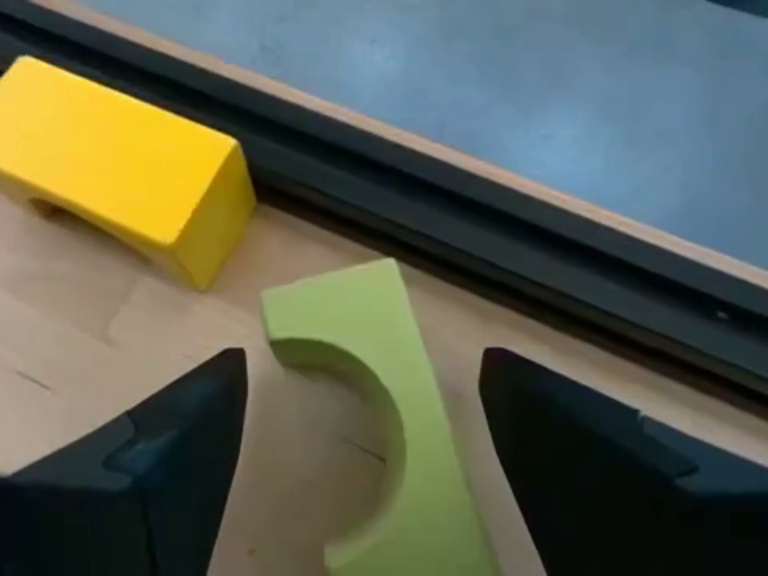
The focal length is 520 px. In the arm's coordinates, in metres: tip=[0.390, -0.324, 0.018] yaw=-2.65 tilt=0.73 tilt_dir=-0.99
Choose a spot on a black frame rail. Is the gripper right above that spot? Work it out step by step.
Black frame rail: pixel (448, 226)
Spot straight below the gripper: (367, 371)
Gap right in the picture ≈ 0.020 m
Gap up in the picture ≈ 0.033 m
Picture right, in the arm's axes = (cos(yaw), sin(yaw)) = (cos(-2.65), sin(-2.65)) = (-0.882, -0.472)
Picture up, in the arm's axes = (-sin(yaw), cos(yaw)) = (0.472, -0.882)
Move = gap right · picture right + gap up · picture up = 0.020 · (-0.882, -0.472) + 0.033 · (0.472, -0.882) = (-0.002, -0.039) m
Target = tip + move = (0.390, -0.324) + (-0.002, -0.039) = (0.388, -0.363) m
Length of the move = √((-0.002)² + (-0.039)²) = 0.039 m
Lined up (within 0.02 m)? 0.039 ≥ 0.02, so no
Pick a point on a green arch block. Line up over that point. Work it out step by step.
Green arch block: pixel (344, 322)
Spot straight below the gripper: (367, 371)
Gap right in the picture ≈ -0.005 m
Gap up in the picture ≈ 0.008 m
Picture right, in the arm's axes = (cos(yaw), sin(yaw)) = (cos(-2.65), sin(-2.65)) = (-0.882, -0.472)
Picture up, in the arm's axes = (-sin(yaw), cos(yaw)) = (0.472, -0.882)
Move = gap right · picture right + gap up · picture up = -0.005 · (-0.882, -0.472) + 0.008 · (0.472, -0.882) = (0.008, -0.005) m
Target = tip + move = (0.390, -0.324) + (0.008, -0.005) = (0.398, -0.329) m
Length of the move = √(0.008² + (-0.005)²) = 0.009 m
Already lined up (within 0.02 m)? 0.009 < 0.02, so yes
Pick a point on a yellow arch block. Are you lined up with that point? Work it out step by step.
Yellow arch block: pixel (114, 167)
Spot straight below the gripper: (367, 371)
Gap right in the picture ≈ -0.054 m
Gap up in the picture ≈ 0.043 m
Picture right, in the arm's axes = (cos(yaw), sin(yaw)) = (cos(-2.65), sin(-2.65)) = (-0.882, -0.472)
Picture up, in the arm's axes = (-sin(yaw), cos(yaw)) = (0.472, -0.882)
Move = gap right · picture right + gap up · picture up = -0.054 · (-0.882, -0.472) + 0.043 · (0.472, -0.882) = (0.068, -0.012) m
Target = tip + move = (0.390, -0.324) + (0.068, -0.012) = (0.458, -0.336) m
Length of the move = √(0.068² + (-0.012)²) = 0.069 m
Lined up (within 0.02 m)? 0.069 ≥ 0.02, so no
